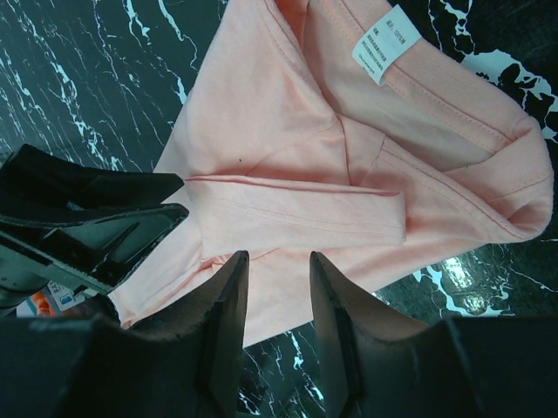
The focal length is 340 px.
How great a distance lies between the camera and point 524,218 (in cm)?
16.7

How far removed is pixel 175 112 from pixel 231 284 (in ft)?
0.878

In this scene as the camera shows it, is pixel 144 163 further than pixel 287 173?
Yes

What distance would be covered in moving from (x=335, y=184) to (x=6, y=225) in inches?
8.13

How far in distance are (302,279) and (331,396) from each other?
205mm

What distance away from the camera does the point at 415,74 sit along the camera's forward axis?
0.584ft

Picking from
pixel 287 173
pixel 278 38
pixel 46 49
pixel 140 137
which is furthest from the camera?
pixel 46 49

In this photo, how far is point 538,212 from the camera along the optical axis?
6.41 inches

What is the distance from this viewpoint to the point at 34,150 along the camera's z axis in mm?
259

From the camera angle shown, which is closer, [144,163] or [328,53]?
[328,53]

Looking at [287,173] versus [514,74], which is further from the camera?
[287,173]

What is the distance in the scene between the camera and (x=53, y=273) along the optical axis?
0.234 metres

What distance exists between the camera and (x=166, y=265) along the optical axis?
446mm

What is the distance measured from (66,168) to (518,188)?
0.300m

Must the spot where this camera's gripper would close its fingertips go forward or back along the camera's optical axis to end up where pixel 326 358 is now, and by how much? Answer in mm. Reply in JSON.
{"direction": "back", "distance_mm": 50}

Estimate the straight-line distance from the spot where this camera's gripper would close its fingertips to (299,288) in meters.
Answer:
0.162

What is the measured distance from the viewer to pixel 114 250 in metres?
0.253

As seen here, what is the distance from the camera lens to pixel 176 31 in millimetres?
285

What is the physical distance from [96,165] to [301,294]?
36.1 cm

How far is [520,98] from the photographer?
0.523 feet

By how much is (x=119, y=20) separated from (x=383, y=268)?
0.336 m

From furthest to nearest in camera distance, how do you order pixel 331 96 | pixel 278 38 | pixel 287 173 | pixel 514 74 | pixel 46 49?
pixel 46 49 > pixel 287 173 > pixel 331 96 > pixel 278 38 > pixel 514 74

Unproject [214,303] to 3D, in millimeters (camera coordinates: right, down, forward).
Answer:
(-17, 23, 88)

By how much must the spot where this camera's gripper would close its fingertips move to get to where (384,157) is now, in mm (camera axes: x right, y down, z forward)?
(62, -52, 52)

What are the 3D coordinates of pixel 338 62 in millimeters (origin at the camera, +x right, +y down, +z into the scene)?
(34, -90, 204)

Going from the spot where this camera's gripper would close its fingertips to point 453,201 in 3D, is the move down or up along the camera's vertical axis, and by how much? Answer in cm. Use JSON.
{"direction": "up", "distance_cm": 2.5}

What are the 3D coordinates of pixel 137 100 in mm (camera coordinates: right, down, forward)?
(-154, -119, 360)
